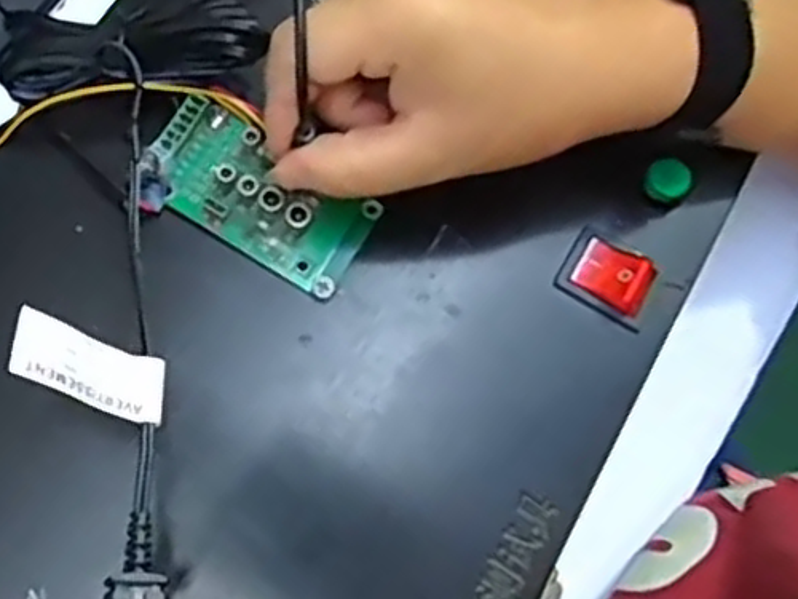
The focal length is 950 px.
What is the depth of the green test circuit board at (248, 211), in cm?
32.2
